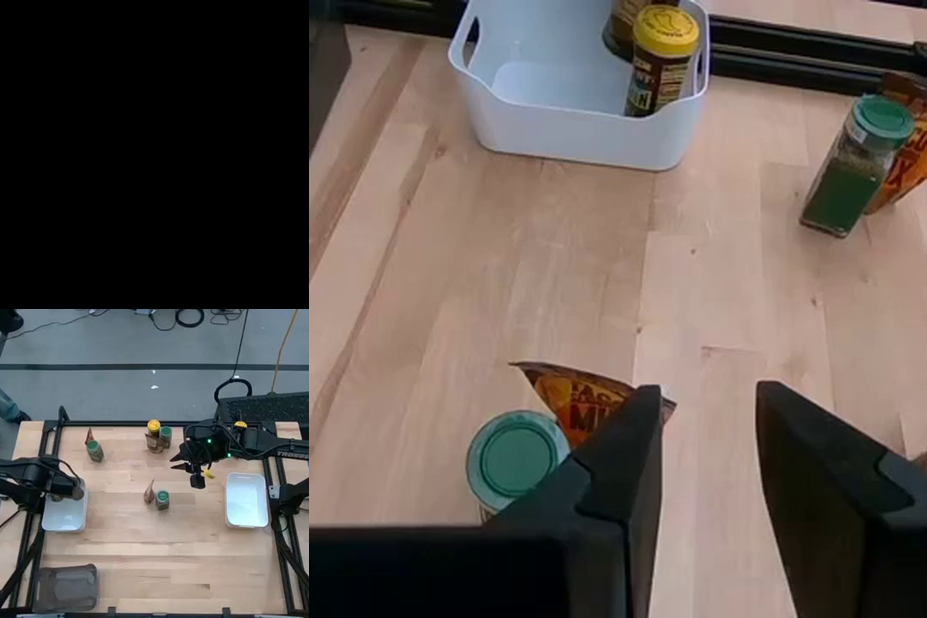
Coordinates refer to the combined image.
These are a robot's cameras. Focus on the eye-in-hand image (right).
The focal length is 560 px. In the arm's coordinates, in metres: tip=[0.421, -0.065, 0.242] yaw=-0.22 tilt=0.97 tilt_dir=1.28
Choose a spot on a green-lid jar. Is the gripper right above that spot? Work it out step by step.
Green-lid jar: pixel (520, 464)
Spot straight below the gripper: (622, 590)
Gap right in the picture ≈ -0.051 m
Gap up in the picture ≈ 0.034 m
Picture right, in the arm's axes = (cos(yaw), sin(yaw)) = (cos(-0.22), sin(-0.22)) = (0.976, -0.218)
Picture up, in the arm's axes = (-sin(yaw), cos(yaw)) = (0.218, 0.976)
Move = gap right × picture right + gap up × picture up = -0.051 × (0.976, -0.218) + 0.034 × (0.218, 0.976) = (-0.042, 0.044) m
Target = tip + move = (0.421, -0.065) + (-0.042, 0.044) = (0.379, -0.021) m
Length of the move = √((-0.042)² + 0.044²) = 0.061 m
Lined up (within 0.02 m)? 0.061 ≥ 0.02, so no
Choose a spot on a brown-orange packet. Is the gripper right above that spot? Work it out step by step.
Brown-orange packet: pixel (580, 399)
Spot straight below the gripper: (622, 590)
Gap right in the picture ≈ -0.029 m
Gap up in the picture ≈ 0.084 m
Picture right, in the arm's axes = (cos(yaw), sin(yaw)) = (cos(-0.22), sin(-0.22)) = (0.976, -0.218)
Picture up, in the arm's axes = (-sin(yaw), cos(yaw)) = (0.218, 0.976)
Move = gap right × picture right + gap up × picture up = -0.029 × (0.976, -0.218) + 0.084 × (0.218, 0.976) = (-0.010, 0.088) m
Target = tip + move = (0.421, -0.065) + (-0.010, 0.088) = (0.411, 0.023) m
Length of the move = √((-0.010)² + 0.088²) = 0.089 m
Lined up (within 0.02 m)? 0.089 ≥ 0.02, so no
